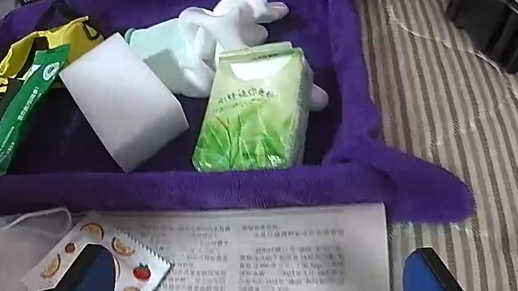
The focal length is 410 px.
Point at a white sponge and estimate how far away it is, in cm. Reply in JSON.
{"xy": [127, 104], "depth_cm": 22.8}
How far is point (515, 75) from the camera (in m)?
0.241
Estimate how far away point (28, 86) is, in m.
0.274
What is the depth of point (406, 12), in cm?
29.5
